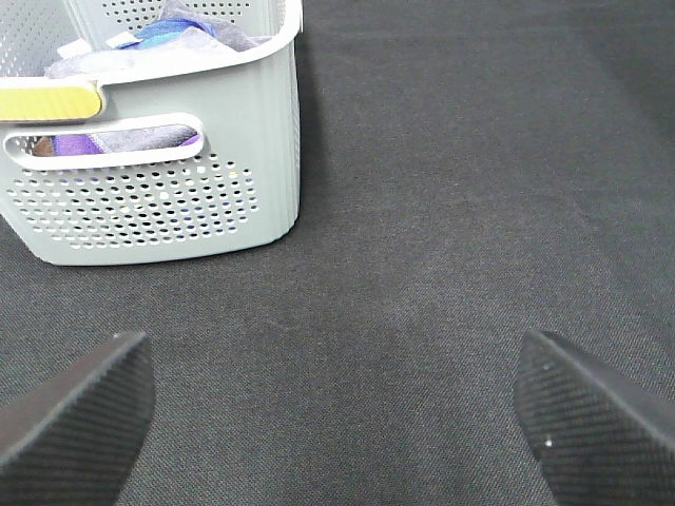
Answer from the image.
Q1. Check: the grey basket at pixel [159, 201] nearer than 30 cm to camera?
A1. no

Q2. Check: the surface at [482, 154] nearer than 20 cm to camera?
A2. no

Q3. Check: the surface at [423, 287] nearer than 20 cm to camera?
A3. no

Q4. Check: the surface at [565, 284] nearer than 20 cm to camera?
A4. no

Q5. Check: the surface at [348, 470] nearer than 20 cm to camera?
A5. no

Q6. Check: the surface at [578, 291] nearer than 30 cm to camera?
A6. no

